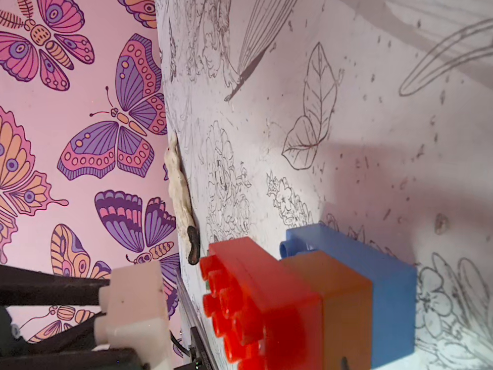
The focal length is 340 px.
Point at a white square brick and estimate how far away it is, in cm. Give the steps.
Position in the image: (139, 313)
Endpoints: (94, 333), (169, 321)
Size in the image = √((169 − 94)² + (333 − 321)²) = 76 px
Physical size ≈ 2.6 cm
Depth = focal length × physical size / size in the image = 340 × 2.6 / 76 = 11.6 cm
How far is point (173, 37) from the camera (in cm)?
47.5
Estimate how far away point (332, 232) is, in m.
0.158
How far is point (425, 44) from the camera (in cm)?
10.4
